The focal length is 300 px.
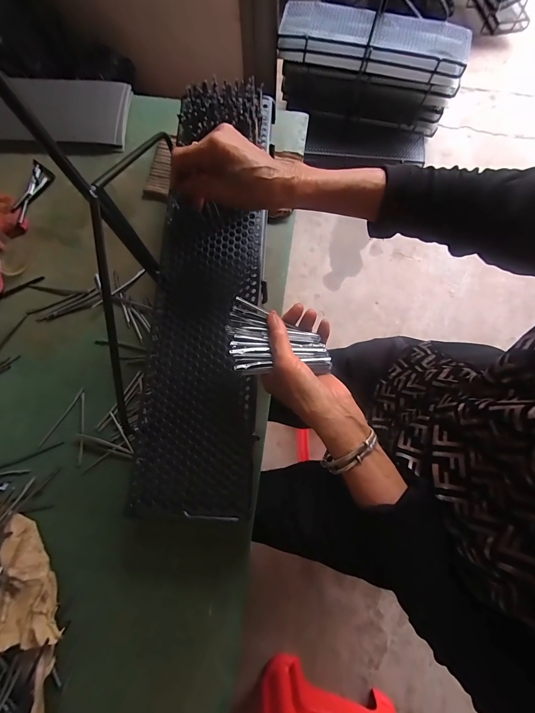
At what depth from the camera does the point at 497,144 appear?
1.35 metres

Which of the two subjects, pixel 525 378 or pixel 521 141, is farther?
pixel 521 141

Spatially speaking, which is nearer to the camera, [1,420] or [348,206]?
[348,206]

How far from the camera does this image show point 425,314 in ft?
3.72

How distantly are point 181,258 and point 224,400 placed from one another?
0.20 m

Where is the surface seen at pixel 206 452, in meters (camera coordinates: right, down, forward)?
(-0.073, 0.115, 0.357)

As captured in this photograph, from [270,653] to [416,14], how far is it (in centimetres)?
200.9

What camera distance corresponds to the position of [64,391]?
45.7cm

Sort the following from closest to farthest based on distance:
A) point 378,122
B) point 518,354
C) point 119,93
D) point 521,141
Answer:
1. point 518,354
2. point 119,93
3. point 378,122
4. point 521,141

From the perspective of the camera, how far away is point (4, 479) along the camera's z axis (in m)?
0.43

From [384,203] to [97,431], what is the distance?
0.49m

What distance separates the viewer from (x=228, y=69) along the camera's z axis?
1.22 meters

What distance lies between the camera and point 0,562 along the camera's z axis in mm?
389

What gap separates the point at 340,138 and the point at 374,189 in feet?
4.28

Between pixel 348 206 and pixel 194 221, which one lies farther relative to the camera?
pixel 194 221

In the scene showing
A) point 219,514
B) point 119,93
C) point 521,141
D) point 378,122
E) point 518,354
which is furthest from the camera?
point 521,141

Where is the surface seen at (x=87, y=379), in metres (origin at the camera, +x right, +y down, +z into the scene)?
(-0.278, 0.036, 0.463)

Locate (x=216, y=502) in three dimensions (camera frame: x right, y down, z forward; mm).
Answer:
(-59, 169, 346)

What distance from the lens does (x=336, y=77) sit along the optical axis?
1.09m

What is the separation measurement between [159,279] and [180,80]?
1.35 m

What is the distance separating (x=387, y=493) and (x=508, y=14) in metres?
2.23

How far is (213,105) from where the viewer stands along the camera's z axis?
1.379 ft

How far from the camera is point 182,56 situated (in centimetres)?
115.9
